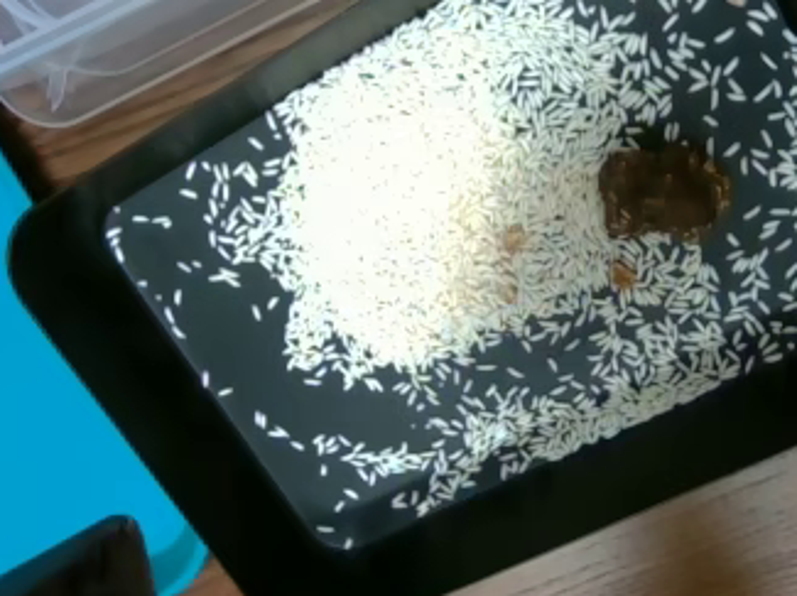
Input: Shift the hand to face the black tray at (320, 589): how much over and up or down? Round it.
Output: 7 cm to the left, 18 cm down
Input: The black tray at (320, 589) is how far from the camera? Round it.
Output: 32 cm
